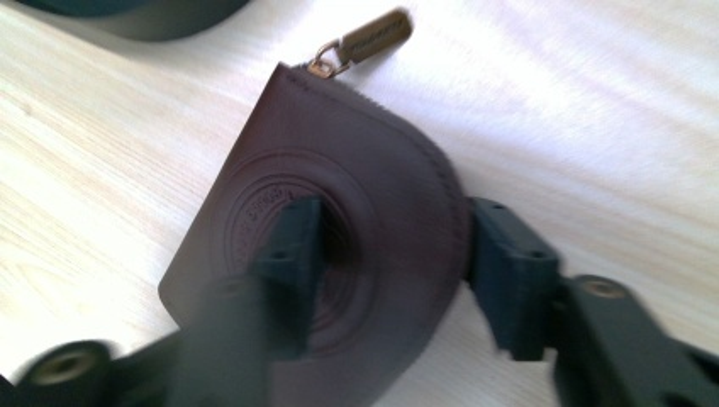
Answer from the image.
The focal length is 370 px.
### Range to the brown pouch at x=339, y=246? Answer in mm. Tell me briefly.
The estimated depth of the brown pouch at x=339, y=246 from the camera is 110 mm.

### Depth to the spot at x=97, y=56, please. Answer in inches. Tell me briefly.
Relative to the camera, the spot at x=97, y=56 sits at a depth of 6.3 in.

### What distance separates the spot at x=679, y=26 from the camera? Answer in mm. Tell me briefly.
The camera sees the spot at x=679, y=26 at a depth of 101 mm.

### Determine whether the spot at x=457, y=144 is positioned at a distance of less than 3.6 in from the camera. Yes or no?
No.

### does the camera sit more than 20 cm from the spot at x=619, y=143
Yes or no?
No.

